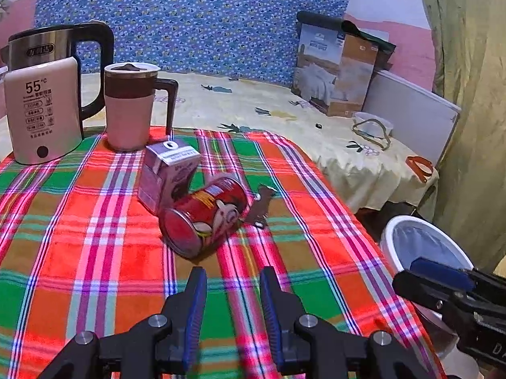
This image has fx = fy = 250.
Q: Horizontal direction for moving the red can near (192,226) to the kettle near (42,82)? (left/right)
A: left
Q: Is a finger opening of 2 cm wide enough for the red can near (192,226)? True or false?
A: false
Q: Answer down or up: on screen, which way is the red can near (192,226) from the kettle near (42,82)?
A: down
